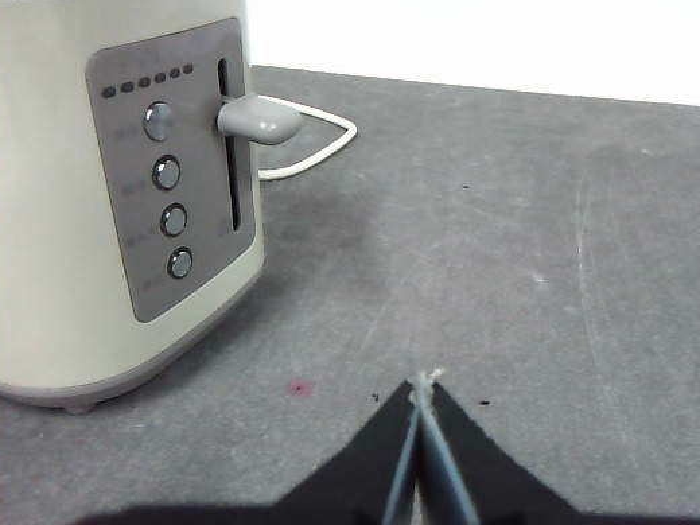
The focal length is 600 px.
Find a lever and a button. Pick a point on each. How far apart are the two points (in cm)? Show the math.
Lever: pixel (253, 116), depth ≈ 25.1 cm
Button: pixel (158, 121), depth ≈ 22.7 cm
Gap across the image ≈ 3.0 cm
Depth gap = 25.1 − 22.7 = 2.4 cm
Straight-line distance = √(gap across the image² + depth gap²) = √(3.0² + 2.4²) = 3.8 cm
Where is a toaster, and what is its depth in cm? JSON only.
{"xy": [128, 116], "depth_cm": 21.4}
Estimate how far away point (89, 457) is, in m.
0.248
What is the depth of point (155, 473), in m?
0.245
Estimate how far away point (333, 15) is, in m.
0.699
